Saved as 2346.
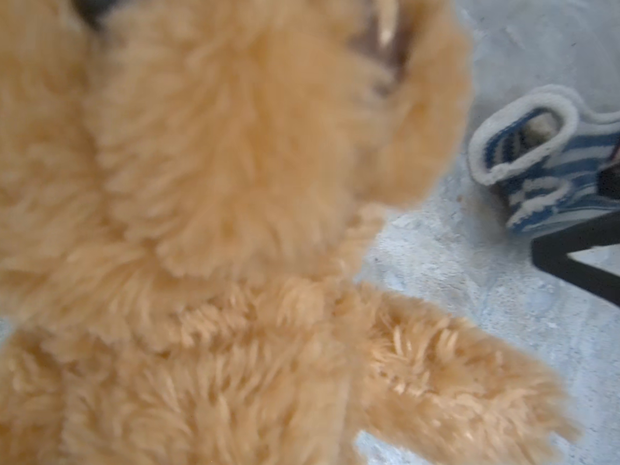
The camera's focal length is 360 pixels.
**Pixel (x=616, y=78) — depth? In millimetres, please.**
368 mm.

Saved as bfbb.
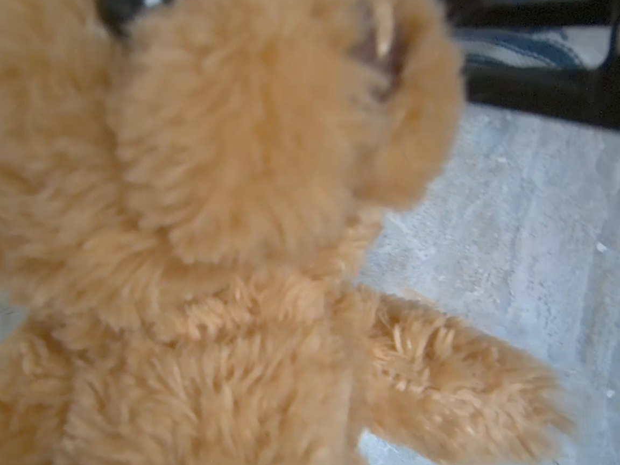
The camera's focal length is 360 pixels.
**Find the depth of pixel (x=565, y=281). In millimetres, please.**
266 mm.

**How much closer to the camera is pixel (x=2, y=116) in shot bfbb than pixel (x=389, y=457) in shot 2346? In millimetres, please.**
146 mm.

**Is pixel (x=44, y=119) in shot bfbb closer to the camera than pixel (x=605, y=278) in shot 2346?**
Yes.

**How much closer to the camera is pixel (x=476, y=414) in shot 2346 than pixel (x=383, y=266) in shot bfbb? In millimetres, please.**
124 mm.

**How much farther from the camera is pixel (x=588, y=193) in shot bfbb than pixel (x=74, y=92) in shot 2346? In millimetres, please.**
239 mm.

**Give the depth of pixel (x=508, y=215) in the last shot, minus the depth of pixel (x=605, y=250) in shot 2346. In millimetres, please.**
-43 mm.

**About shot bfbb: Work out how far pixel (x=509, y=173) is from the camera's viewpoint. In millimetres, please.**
272 mm.

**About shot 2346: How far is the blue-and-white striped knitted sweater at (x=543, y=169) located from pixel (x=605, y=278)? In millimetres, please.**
81 mm.

